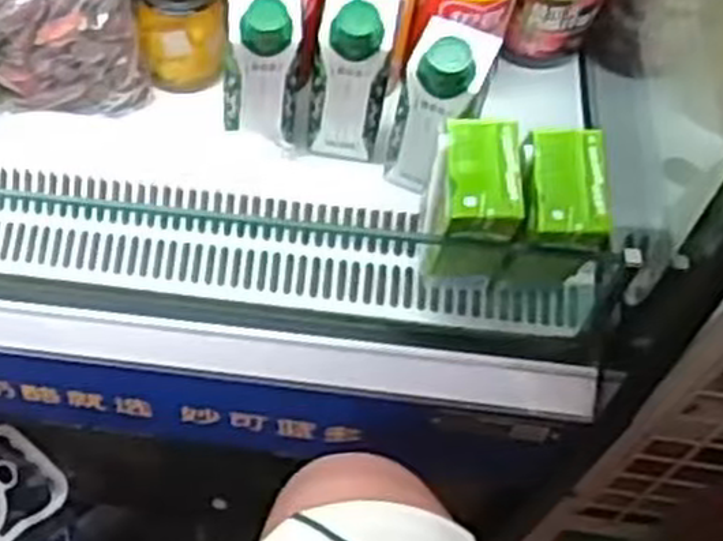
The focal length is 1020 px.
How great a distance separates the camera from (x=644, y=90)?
780 mm

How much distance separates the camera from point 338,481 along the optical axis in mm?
666

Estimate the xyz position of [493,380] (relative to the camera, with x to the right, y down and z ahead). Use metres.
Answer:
(0.083, 0.072, 0.709)

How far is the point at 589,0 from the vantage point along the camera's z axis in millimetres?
772

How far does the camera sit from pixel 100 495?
1.068 m

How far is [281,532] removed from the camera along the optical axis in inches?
25.16

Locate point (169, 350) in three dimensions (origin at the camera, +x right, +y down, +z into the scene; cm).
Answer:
(-14.4, 6.0, 75.4)

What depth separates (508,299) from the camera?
71.7 centimetres

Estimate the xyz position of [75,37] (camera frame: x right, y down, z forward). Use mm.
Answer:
(-198, -162, 681)

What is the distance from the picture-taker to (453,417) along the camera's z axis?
735 mm

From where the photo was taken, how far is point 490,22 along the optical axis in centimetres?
72.3

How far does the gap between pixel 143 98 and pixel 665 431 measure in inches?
17.74

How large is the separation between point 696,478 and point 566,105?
1.026ft

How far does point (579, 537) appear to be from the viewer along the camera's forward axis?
3.444ft
